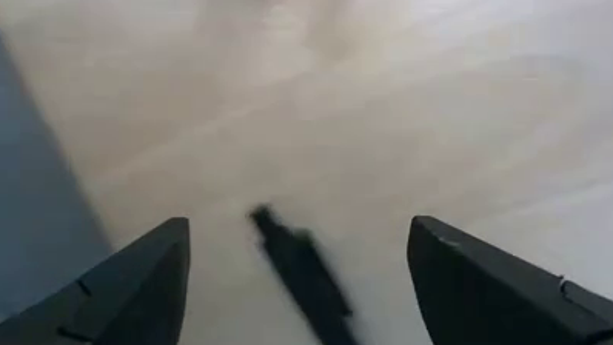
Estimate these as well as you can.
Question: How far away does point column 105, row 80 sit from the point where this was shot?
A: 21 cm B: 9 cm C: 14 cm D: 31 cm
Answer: C

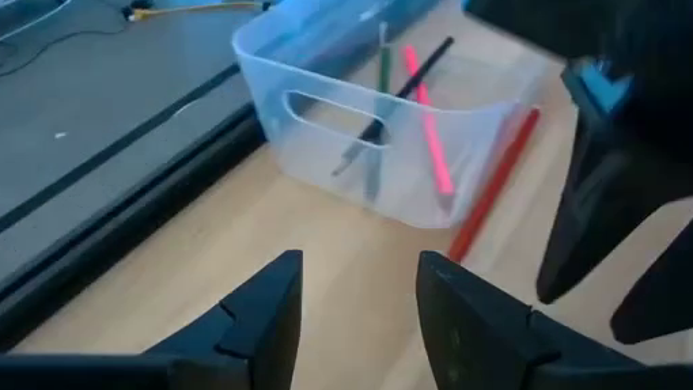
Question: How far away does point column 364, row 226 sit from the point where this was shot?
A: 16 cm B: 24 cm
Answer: B

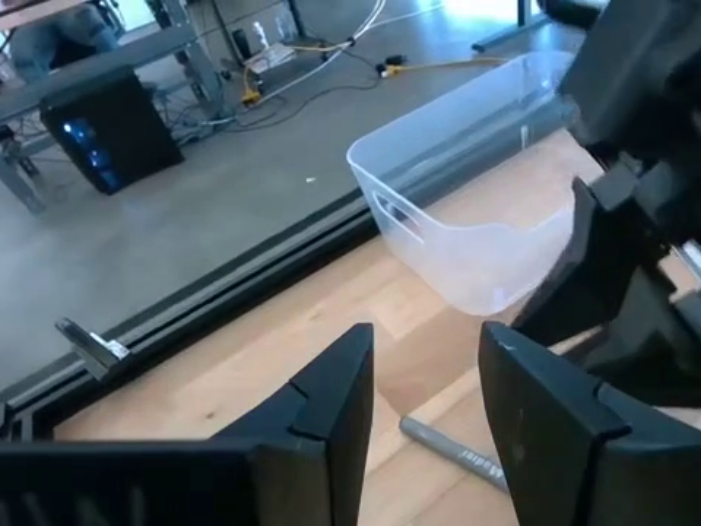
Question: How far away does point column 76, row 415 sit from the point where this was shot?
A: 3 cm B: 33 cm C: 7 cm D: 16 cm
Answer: B

